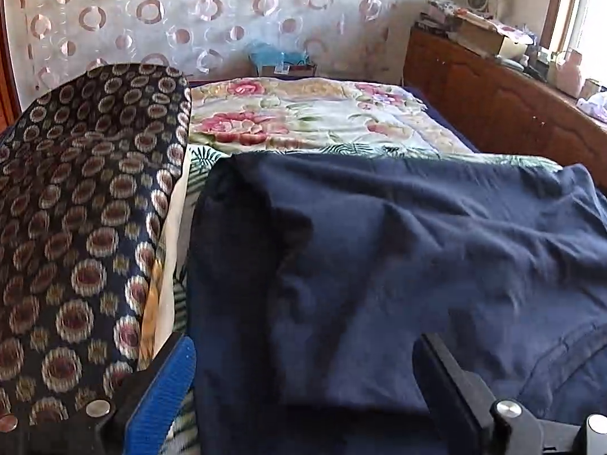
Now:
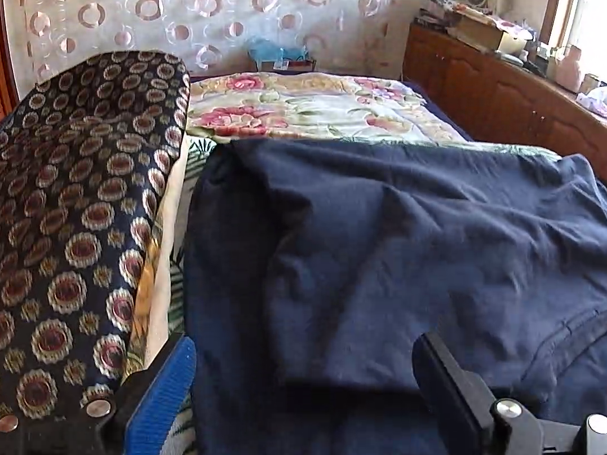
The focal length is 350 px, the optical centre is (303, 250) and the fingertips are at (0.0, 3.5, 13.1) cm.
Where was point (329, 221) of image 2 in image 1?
[330, 238]
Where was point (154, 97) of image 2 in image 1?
[155, 113]
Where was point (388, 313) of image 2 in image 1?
[388, 333]
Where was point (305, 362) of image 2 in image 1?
[306, 383]
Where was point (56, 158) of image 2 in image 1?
[58, 178]
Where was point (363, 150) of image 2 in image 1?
[364, 164]
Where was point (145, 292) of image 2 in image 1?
[150, 314]
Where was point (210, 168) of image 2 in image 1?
[212, 182]
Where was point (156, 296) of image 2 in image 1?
[161, 317]
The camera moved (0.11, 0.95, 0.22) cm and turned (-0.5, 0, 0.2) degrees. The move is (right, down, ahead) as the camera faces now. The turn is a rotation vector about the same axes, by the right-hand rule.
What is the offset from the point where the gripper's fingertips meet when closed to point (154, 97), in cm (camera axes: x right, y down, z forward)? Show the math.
Same point in image 1: (155, 113)
Lens distortion: too large to triangulate
Depth ~ 20.4 cm
Right of the camera ~ -10.1 cm
Down from the camera ~ -10.3 cm
Offset = (right, down, depth) - fingertips = (-10.1, -10.3, 20.4) - (0.0, 3.5, 13.1) = (-10.1, -13.8, 7.3) cm
Would closing now pinch that exact spot? no
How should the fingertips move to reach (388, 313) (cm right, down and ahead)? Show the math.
Same point in image 1: (388, 333)
Lens distortion: too large to triangulate
Depth ~ 17.5 cm
Right of the camera ~ 4.4 cm
Down from the camera ~ 3.2 cm
Offset = (right, down, depth) - fingertips = (4.4, 3.2, 17.5) - (0.0, 3.5, 13.1) = (4.4, -0.3, 4.4) cm
Would closing now pinch that exact spot? no
